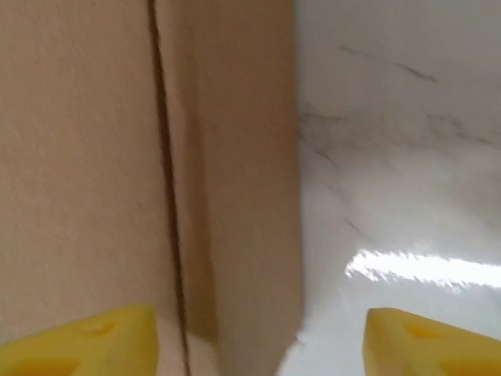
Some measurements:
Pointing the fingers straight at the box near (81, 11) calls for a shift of 0.036 m to the left and 0.056 m up.
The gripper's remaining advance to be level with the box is 0.027 m.
